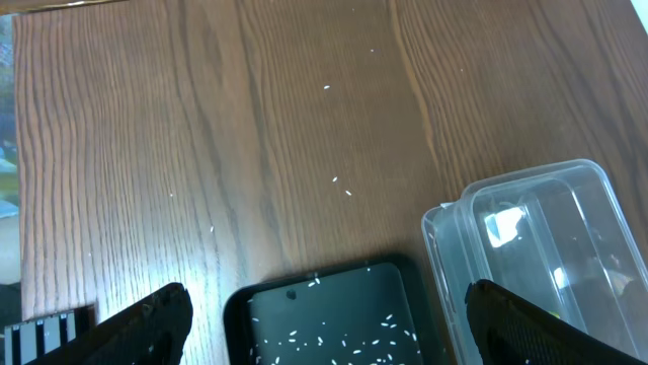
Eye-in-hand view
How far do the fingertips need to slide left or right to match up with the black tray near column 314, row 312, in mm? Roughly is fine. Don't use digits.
left: twelve millimetres

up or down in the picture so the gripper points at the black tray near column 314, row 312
down

